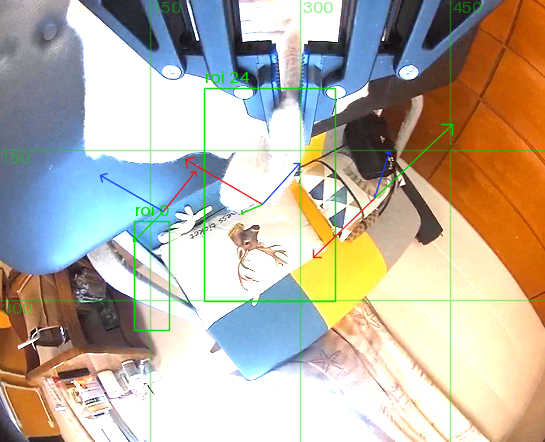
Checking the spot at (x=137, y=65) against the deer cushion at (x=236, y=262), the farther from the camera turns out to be the deer cushion at (x=236, y=262).
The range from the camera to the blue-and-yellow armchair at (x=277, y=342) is 30.7 inches.
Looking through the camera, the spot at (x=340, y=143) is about 36.7 inches away.
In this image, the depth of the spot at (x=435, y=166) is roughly 50.6 inches.
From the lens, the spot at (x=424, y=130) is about 47.6 inches away.
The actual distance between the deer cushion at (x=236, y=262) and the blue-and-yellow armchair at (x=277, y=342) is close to 13.7 inches.
